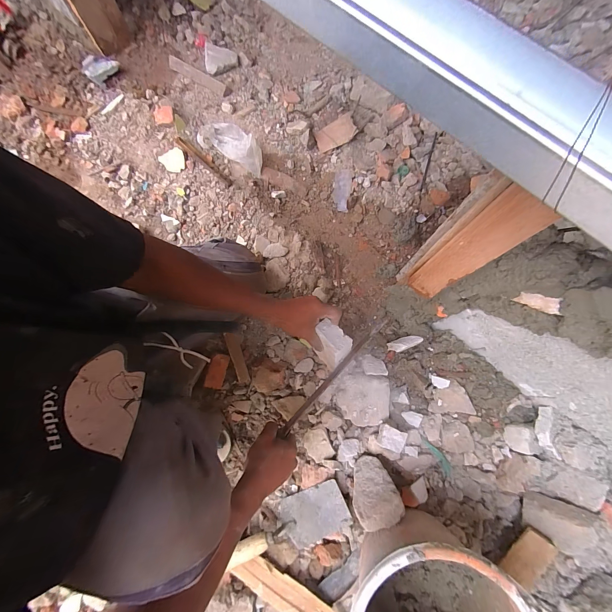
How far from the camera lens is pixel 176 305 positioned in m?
0.445

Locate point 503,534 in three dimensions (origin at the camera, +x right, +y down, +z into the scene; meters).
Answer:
(0.395, 0.458, 0.565)

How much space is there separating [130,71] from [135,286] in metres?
0.808

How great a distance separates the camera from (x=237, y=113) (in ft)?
2.633

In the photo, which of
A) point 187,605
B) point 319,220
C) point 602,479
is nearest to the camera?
point 187,605

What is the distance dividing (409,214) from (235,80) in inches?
24.75

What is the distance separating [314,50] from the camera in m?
0.855

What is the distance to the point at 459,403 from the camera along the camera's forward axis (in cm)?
57.6

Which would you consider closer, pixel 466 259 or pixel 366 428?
pixel 466 259

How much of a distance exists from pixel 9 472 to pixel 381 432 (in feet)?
1.705

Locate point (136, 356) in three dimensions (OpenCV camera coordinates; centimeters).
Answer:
(-22.3, 6.7, 37.2)

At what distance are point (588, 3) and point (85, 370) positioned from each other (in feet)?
5.499

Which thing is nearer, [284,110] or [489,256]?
[489,256]

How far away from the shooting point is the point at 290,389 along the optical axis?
2.048 feet

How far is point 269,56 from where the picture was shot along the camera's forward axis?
2.766ft

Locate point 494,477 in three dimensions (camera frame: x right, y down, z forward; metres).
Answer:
(0.372, 0.338, 0.558)

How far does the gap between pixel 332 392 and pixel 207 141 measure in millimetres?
717

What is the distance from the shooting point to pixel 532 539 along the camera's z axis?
1.686ft

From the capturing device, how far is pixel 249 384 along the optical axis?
63.8 centimetres

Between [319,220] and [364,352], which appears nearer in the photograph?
[364,352]

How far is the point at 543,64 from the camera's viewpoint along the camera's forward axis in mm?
208

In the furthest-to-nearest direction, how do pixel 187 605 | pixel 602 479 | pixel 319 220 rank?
pixel 319 220 > pixel 602 479 > pixel 187 605

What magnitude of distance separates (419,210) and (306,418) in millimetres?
576
